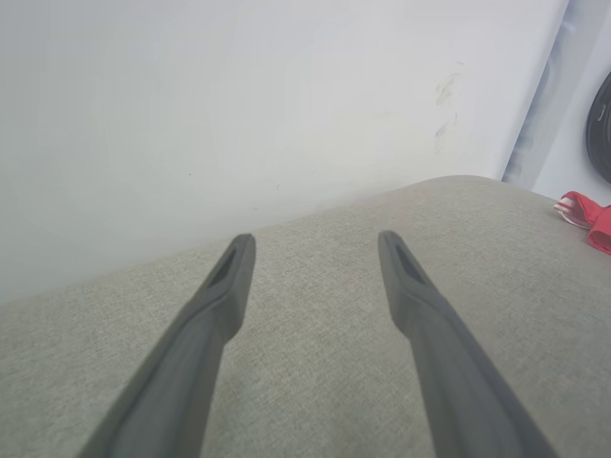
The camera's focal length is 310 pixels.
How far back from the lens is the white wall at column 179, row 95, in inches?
14.1 in
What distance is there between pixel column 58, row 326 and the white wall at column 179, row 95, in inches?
10.3 in
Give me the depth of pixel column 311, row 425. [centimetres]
14.4 cm
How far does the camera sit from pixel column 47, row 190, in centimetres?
32.9 cm
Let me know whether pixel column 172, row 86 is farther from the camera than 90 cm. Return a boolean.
false
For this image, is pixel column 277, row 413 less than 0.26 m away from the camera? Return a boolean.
true
